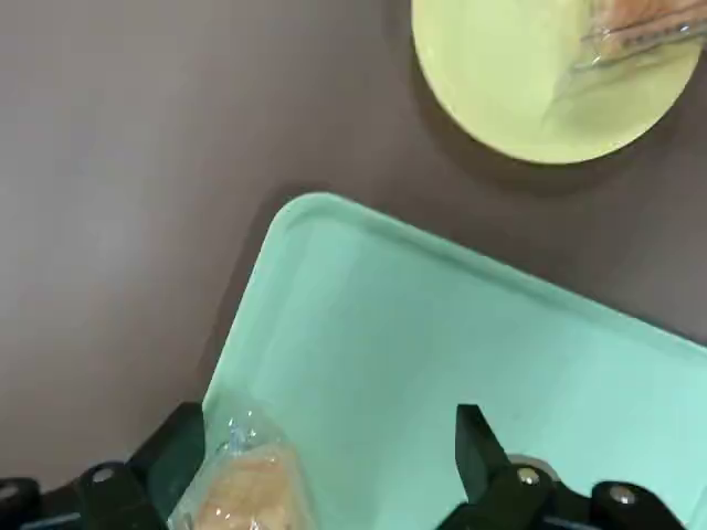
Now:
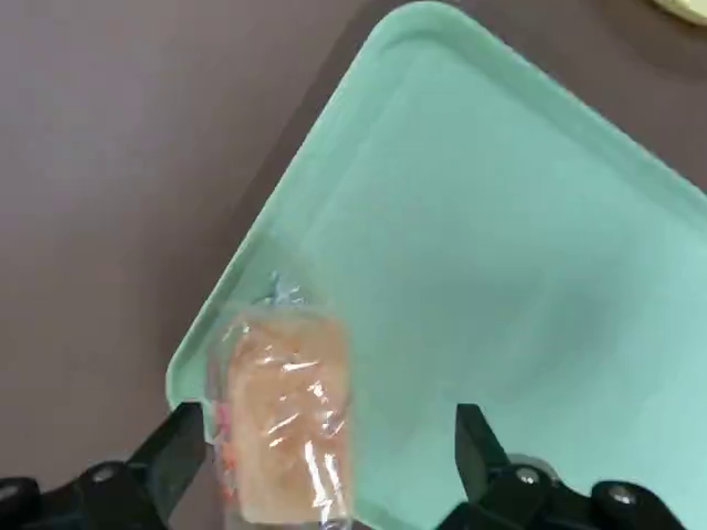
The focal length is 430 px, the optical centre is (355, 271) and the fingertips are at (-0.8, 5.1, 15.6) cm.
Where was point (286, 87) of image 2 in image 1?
[216, 274]
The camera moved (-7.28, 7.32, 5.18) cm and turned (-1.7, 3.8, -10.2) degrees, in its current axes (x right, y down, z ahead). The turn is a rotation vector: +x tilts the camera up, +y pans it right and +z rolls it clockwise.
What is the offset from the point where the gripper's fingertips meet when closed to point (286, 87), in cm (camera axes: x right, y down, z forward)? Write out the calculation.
Same point in image 1: (216, 274)
Lens distortion: small
With the camera's turn undone = (216, 274) rotated by (1.7, -3.8, 10.2) degrees = (187, 233)
Disparity in y = 233 - 87 = 146 px
Pixels from centre = 233 - 271 = -38 px
Depth = (focal length · move down - pixels from centre · move ahead) / disparity = (430 · 7.32 - (-38) · 5.18) / 146 = (3147.6 - (-196.84)) / 146 = 3344.44 / 146 = 22.9 cm
Right of the camera = (x - centre x) · depth / focal length = (286 - 355) · 22.9 / 430 = -3.7 cm
Down from the camera = (y - centre y) · depth / focal length = (87 - 271) · 22.9 / 430 = -9.8 cm
From the fingertips = (right, down, depth) - fingertips = (-3.7, -9.8, 22.9) - (-0.8, 5.1, 15.6) = (-2.9, -14.9, 7.3) cm
Between the fingers? no
